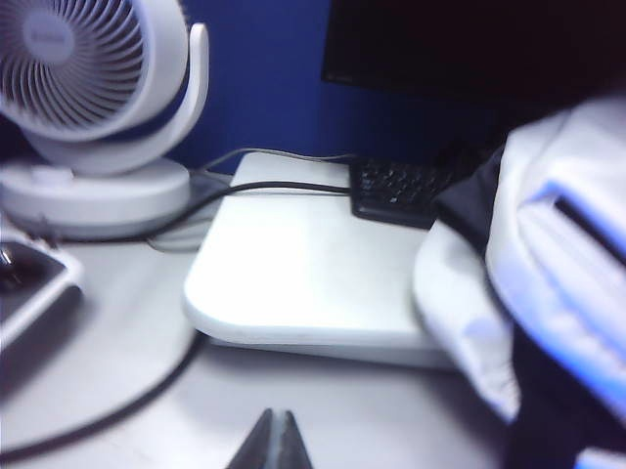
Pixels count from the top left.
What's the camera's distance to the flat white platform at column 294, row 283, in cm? 36.7 centimetres.
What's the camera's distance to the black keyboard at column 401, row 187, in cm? 57.7 centimetres.
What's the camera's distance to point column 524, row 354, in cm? 27.0 centimetres.
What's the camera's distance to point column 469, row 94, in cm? 57.2 centimetres.
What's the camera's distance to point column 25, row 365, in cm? 30.8 centimetres.
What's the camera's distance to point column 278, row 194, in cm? 53.7 centimetres.
